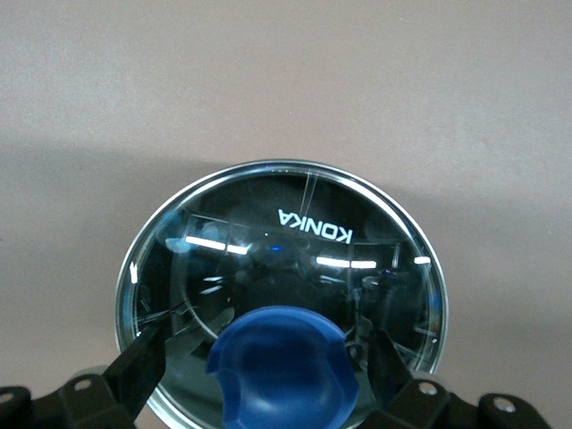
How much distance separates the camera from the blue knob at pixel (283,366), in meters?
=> Approximately 0.13 m
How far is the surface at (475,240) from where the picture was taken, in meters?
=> Approximately 0.26 m
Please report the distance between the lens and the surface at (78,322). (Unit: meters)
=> Approximately 0.27 m
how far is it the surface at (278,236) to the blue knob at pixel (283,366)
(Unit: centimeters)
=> Approximately 6 cm
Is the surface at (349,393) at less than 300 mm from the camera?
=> Yes
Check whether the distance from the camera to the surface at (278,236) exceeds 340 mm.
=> No
